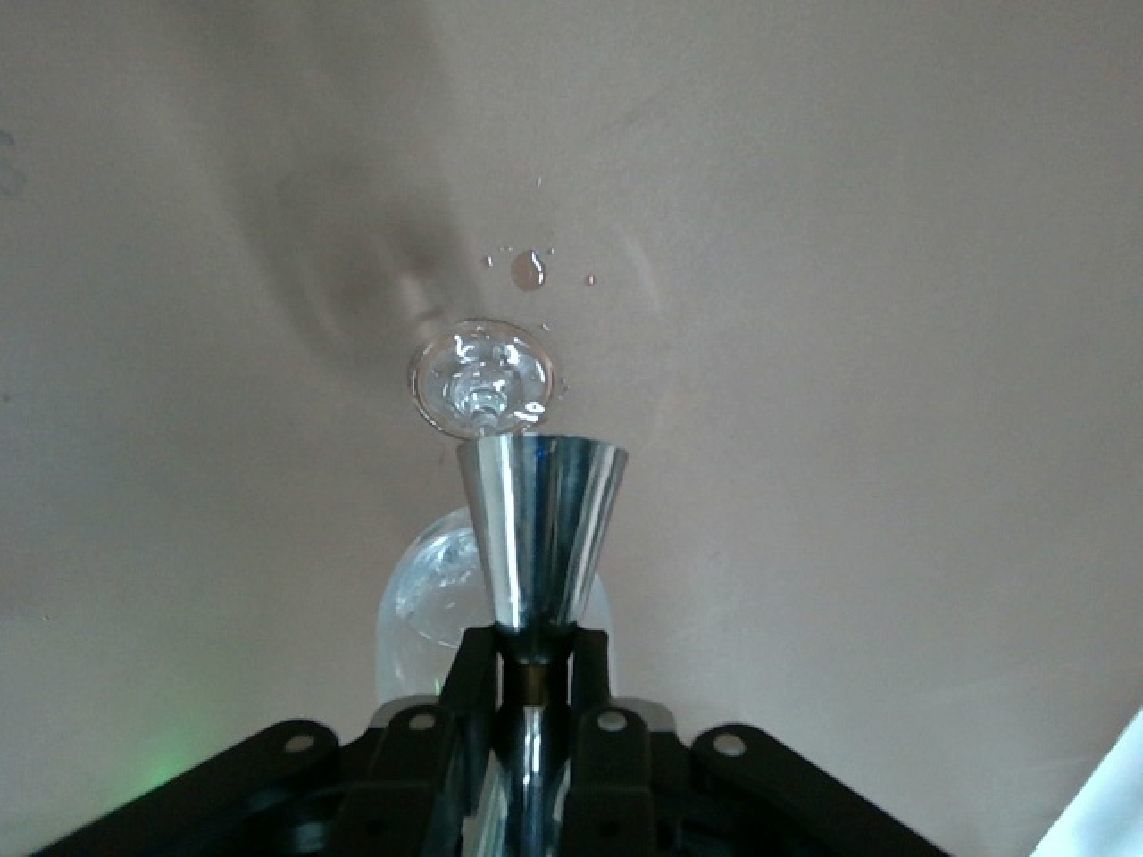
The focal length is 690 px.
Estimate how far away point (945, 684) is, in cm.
60.6
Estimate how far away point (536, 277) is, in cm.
30.2
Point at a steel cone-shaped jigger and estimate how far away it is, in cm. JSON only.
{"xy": [542, 490], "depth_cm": 14.6}
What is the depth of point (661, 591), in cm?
46.2
